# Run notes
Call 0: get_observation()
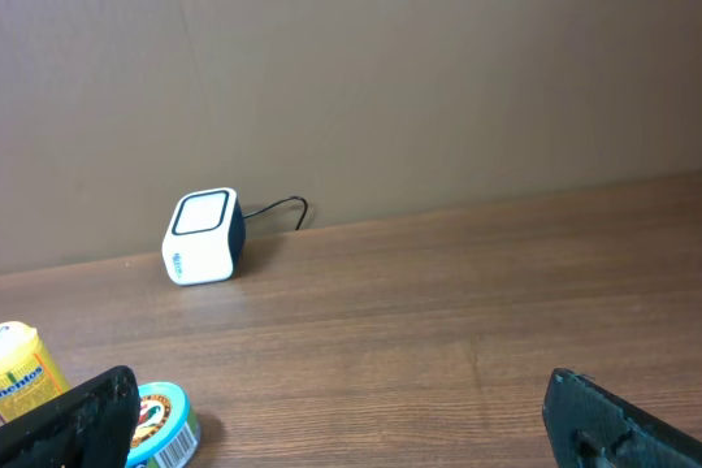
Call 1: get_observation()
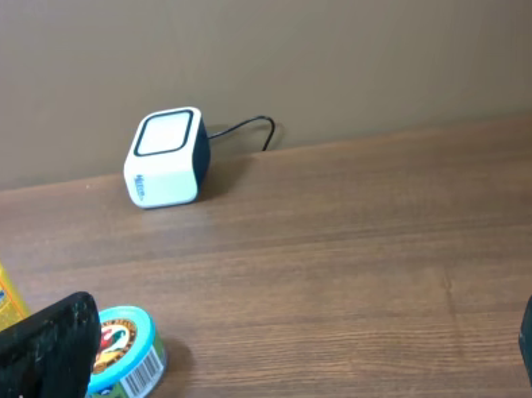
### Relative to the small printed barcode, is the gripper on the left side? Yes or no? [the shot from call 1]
no

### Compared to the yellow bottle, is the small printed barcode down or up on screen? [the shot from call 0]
down

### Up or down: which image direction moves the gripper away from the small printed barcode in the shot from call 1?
up

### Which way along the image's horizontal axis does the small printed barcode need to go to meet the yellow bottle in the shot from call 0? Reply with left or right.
left

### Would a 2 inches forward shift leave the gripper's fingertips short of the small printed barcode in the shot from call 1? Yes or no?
yes

